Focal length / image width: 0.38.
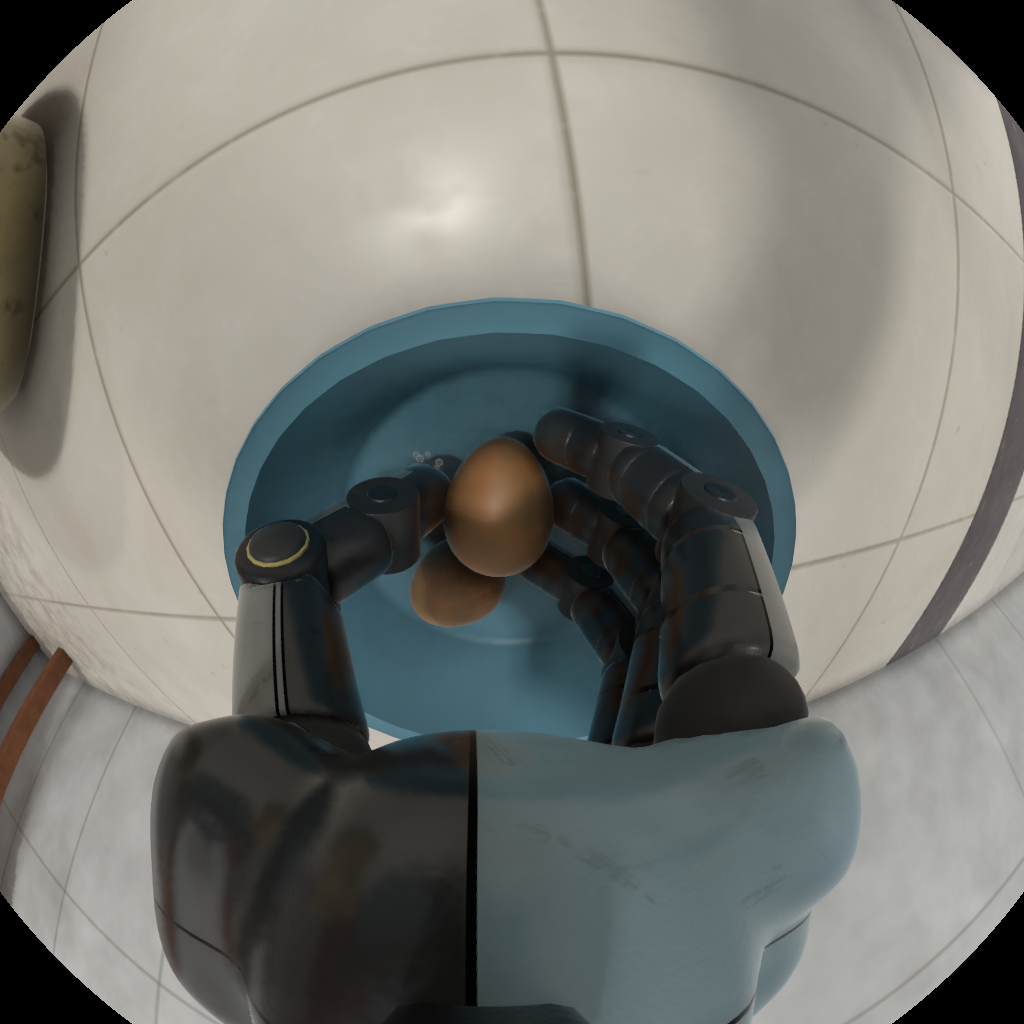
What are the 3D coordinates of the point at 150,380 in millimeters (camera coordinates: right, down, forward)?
(-213, -78, 145)

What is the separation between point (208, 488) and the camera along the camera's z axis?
18.6 centimetres

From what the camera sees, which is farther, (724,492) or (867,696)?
(867,696)

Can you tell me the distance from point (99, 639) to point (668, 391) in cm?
72.4

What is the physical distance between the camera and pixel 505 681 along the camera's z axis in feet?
0.755

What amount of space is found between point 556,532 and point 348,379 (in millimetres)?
136

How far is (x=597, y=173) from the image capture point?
11.1 centimetres

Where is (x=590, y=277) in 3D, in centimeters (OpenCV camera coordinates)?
(3.3, -9.7, 13.7)

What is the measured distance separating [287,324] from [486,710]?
239 mm

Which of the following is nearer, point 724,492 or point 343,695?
point 343,695

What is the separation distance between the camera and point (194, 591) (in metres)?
0.235

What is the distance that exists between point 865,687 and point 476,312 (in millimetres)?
658

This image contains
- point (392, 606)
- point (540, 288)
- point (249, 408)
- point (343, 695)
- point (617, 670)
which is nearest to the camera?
point (343, 695)

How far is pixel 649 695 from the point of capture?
7.5 cm

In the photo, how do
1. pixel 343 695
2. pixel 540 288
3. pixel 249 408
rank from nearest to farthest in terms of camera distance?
pixel 343 695 → pixel 540 288 → pixel 249 408

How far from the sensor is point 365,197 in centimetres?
11.4

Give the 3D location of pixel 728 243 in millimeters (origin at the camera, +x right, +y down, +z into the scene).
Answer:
(97, -120, 124)

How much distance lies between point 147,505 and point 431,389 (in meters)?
0.238

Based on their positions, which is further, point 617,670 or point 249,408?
point 249,408

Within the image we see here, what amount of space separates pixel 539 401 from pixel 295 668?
0.139 m

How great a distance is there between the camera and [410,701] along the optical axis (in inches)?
8.01

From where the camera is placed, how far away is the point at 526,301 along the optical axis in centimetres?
7.9

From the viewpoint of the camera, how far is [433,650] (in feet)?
0.755
